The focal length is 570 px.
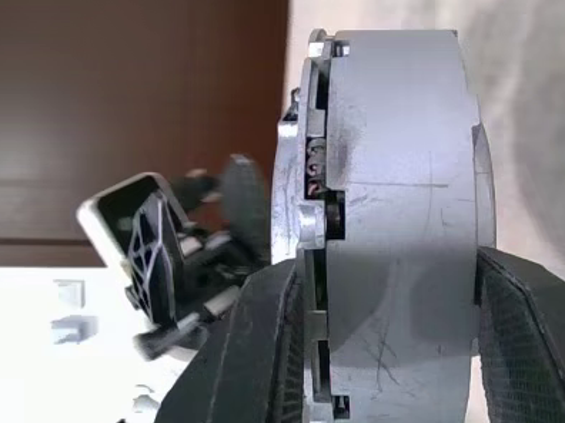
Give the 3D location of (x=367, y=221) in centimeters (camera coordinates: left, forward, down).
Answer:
(-1.5, 9.5, 0.2)

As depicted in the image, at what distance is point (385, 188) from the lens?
9.7 centimetres

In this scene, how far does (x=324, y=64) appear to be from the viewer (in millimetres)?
118

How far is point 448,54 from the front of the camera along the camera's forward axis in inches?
4.49

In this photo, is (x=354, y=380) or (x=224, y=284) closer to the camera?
(x=354, y=380)

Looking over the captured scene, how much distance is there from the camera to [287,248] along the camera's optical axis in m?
0.102

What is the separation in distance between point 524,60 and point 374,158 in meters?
0.147

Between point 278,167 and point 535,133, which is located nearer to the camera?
point 278,167

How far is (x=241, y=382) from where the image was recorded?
0.220 feet

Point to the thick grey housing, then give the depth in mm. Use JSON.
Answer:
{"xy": [387, 262], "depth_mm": 95}

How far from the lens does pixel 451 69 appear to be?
111 millimetres

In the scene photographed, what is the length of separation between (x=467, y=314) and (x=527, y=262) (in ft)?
0.051

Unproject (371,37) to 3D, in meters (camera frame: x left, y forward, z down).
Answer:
(-0.019, 0.121, -0.038)

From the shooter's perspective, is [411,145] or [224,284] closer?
[411,145]

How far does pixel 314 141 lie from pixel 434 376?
4.8 centimetres

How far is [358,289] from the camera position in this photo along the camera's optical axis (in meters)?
0.096

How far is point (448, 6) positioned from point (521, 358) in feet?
0.832

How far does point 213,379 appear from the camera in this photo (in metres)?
0.068
